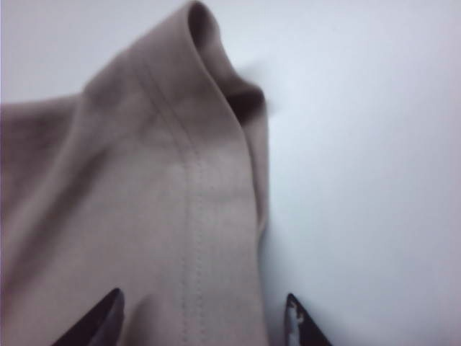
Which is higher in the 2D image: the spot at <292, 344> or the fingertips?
the fingertips
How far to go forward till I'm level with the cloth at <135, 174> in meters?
approximately 0.044 metres
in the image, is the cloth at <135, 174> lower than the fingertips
no
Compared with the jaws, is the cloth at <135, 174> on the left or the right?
left
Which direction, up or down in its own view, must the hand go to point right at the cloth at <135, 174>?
up
